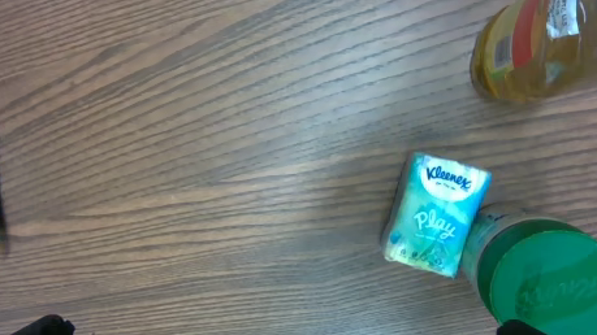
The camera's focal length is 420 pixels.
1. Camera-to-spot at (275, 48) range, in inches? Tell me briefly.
The spot at (275, 48) is at a depth of 12.0 inches.
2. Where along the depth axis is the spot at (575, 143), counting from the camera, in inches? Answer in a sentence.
Measured from the camera, the spot at (575, 143) is 11.0 inches away.
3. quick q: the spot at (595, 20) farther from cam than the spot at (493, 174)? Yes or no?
no
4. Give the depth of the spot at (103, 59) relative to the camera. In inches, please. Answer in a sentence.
Looking through the camera, the spot at (103, 59) is about 12.9 inches away.
